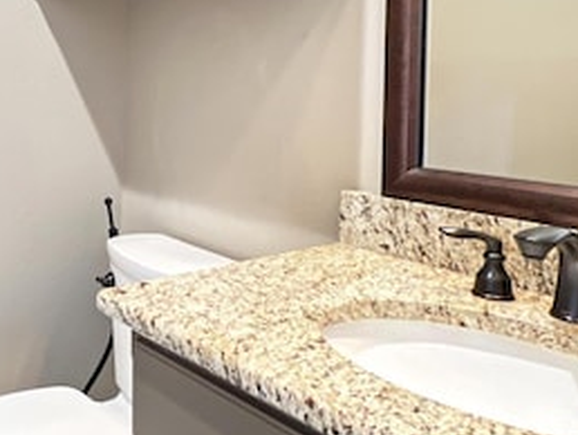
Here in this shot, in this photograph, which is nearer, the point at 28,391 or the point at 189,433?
the point at 189,433

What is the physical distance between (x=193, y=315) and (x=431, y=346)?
34 centimetres

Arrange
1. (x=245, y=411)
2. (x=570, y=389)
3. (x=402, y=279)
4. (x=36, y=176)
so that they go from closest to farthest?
(x=245, y=411)
(x=570, y=389)
(x=402, y=279)
(x=36, y=176)

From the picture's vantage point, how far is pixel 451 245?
1.34 metres

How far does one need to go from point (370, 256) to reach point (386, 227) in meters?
0.06

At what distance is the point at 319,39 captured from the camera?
1.57 m

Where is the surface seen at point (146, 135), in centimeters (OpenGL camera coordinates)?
(-37, 21, -203)

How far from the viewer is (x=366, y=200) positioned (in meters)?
1.47

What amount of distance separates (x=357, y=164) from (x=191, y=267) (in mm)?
391

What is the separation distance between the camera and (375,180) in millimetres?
1500

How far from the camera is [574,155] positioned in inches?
48.9

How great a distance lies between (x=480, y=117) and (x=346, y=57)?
291 mm

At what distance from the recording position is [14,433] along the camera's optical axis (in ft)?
4.71

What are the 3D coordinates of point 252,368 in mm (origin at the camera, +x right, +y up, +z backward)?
(-39, -158, -825)

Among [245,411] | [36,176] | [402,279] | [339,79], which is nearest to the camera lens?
[245,411]

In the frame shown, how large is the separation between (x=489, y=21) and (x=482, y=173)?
0.77ft

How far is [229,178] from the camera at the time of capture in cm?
180

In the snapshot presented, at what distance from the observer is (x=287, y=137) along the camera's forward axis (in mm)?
1655

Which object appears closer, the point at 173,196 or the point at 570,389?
the point at 570,389

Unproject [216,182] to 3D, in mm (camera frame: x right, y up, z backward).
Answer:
(-170, 78, -1831)

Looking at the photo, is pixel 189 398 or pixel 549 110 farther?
pixel 549 110

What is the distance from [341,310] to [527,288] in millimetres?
308

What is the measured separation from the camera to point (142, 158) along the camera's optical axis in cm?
205
